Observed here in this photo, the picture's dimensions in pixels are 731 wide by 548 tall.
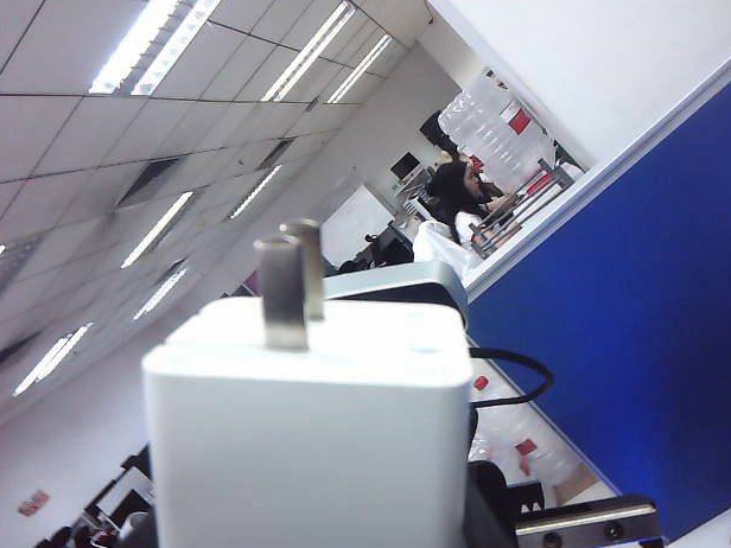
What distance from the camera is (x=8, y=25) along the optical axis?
2.02 m

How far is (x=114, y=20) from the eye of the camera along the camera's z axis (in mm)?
2431

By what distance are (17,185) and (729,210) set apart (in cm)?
311.3

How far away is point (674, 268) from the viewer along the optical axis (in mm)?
619

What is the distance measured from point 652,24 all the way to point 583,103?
269 mm

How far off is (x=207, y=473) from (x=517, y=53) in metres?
1.77

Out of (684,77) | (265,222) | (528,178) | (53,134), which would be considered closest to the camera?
(684,77)

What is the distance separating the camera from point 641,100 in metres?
1.58

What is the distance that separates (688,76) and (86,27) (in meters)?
2.33

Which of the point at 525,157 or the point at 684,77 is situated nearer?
the point at 684,77

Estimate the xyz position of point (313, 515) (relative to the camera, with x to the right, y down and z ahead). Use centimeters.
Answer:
(-0.7, 3.1, 6.9)

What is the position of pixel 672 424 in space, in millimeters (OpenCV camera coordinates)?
(380, 186, 669)

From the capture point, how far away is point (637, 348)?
2.128 ft

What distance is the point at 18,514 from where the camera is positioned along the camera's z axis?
15.755 feet

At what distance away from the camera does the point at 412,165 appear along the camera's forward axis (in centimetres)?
571.6

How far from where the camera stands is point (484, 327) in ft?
2.21

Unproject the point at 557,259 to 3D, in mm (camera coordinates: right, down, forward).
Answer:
(227, -18, 636)

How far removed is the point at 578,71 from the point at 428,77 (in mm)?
4234

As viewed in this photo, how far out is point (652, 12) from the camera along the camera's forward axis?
1505 millimetres

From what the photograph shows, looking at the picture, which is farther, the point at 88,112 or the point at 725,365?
the point at 88,112

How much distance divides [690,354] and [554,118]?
119.5 centimetres

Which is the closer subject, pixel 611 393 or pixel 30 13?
pixel 611 393

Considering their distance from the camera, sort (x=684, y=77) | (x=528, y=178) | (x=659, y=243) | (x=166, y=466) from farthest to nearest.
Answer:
1. (x=528, y=178)
2. (x=684, y=77)
3. (x=659, y=243)
4. (x=166, y=466)
